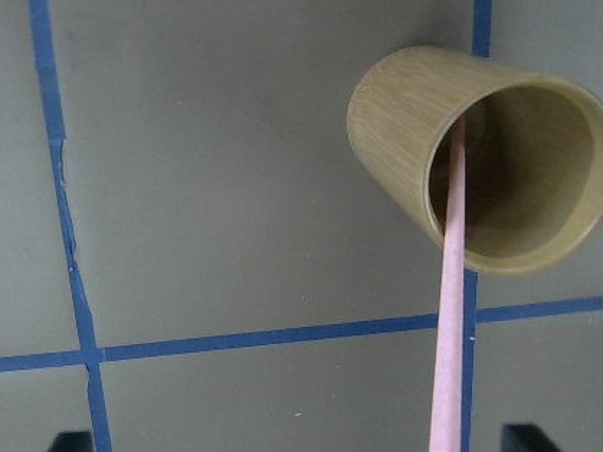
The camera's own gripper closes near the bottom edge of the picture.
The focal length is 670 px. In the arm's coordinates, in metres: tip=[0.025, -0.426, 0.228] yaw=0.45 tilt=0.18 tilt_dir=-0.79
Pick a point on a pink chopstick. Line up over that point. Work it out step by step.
Pink chopstick: at (446, 386)
Going straight down, the gripper lands at: (240, 195)
Gap right in the image ≈ 0.057 m
Gap up in the image ≈ -0.016 m
Image right, in the arm's axes = (cos(yaw), sin(yaw)) = (cos(0.45), sin(0.45)) = (0.900, 0.435)
Image up, in the arm's axes = (-sin(yaw), cos(yaw)) = (-0.435, 0.900)
Move = gap right × image right + gap up × image up = 0.057 × (0.900, 0.435) + (-0.016) × (-0.435, 0.900) = (0.058, 0.010) m
Target = tip + move = (0.025, -0.426) + (0.058, 0.010) = (0.083, -0.416) m
Length of the move = √(0.058² + 0.010²) = 0.059 m
Lined up before moving (within 0.02 m)? 0.059 ≥ 0.02, so no
